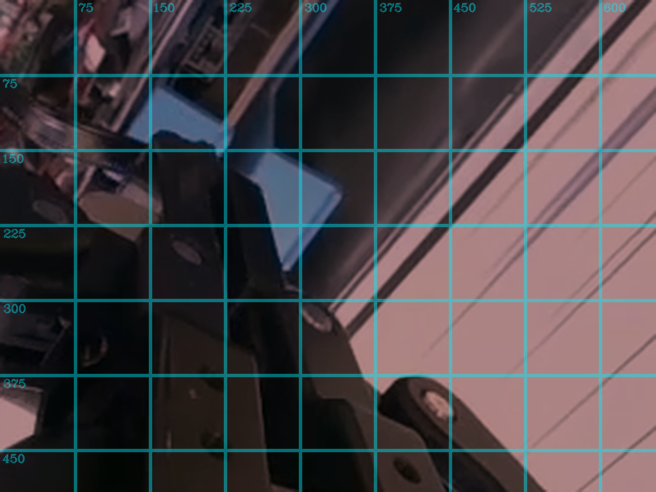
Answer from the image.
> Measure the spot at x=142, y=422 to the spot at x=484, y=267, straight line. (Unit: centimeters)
34.1 centimeters
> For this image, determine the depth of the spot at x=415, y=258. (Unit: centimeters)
21.5 centimeters
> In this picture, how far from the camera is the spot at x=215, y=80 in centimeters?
20.5 centimeters
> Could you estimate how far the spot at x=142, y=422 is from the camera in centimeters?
8.3 centimeters
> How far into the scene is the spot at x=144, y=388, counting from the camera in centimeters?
8.8 centimeters
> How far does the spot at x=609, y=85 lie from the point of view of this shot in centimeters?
36.9 centimeters
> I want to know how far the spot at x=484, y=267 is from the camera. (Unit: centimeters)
41.4 centimeters
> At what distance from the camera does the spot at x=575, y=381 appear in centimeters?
44.7 centimeters
